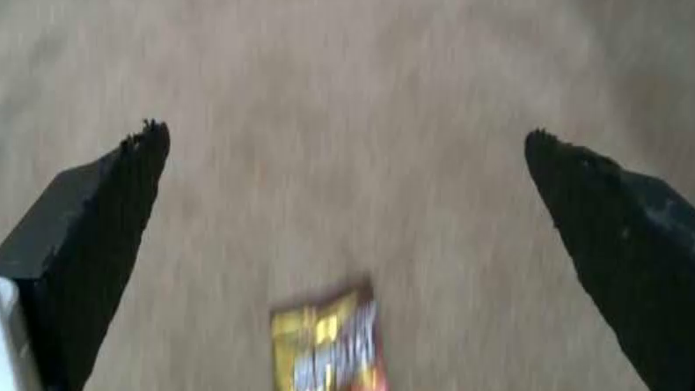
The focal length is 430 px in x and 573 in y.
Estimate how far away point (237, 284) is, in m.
0.328
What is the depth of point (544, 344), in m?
0.273
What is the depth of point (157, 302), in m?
0.329
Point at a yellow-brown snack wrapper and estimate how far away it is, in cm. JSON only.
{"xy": [327, 344], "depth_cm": 28.2}
